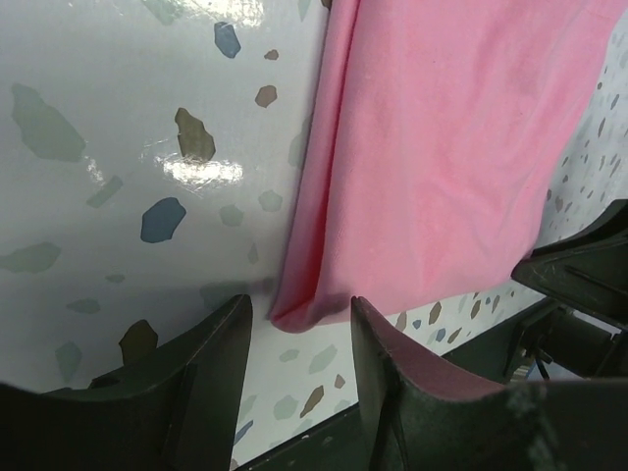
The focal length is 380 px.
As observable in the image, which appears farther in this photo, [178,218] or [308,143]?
[308,143]

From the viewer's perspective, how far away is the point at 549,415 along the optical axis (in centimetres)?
3.2

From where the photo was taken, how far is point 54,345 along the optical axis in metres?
0.110

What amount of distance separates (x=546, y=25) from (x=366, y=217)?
149 mm

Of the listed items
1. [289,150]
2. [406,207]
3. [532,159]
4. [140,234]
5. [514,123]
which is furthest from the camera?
[532,159]

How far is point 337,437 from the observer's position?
0.240 meters

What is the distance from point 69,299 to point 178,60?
74 millimetres

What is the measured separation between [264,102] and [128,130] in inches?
1.70

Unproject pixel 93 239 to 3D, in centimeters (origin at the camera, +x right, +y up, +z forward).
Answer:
(-6.4, 0.0, 10.6)

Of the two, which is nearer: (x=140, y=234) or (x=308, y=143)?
(x=140, y=234)

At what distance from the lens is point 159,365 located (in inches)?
3.16

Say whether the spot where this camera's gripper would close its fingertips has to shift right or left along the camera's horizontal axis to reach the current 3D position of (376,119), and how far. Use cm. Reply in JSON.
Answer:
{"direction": "right", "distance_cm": 2.8}

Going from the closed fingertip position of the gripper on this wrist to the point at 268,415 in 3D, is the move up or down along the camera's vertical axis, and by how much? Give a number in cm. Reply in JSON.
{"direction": "down", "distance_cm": 6.3}

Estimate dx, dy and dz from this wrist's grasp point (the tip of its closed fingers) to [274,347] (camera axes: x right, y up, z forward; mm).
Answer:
(-13, -25, 25)

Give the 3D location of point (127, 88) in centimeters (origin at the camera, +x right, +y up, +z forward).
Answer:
(-5.0, 3.9, 9.8)

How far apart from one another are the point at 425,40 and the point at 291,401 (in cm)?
17.8

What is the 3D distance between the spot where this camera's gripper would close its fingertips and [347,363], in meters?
0.089

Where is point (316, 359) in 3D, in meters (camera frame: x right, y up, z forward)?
(-0.002, -0.063, 0.198)

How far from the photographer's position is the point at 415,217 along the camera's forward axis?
175 millimetres

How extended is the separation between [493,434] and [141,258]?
0.355 ft

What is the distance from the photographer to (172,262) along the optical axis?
124 mm

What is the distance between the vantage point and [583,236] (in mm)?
307

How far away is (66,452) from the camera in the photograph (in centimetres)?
4.4

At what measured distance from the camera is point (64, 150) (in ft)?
0.308

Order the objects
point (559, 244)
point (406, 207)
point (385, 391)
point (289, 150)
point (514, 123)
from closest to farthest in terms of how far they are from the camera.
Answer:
point (385, 391) → point (289, 150) → point (406, 207) → point (514, 123) → point (559, 244)

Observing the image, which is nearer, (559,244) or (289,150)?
(289,150)

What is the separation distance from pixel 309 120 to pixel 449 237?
0.102 m
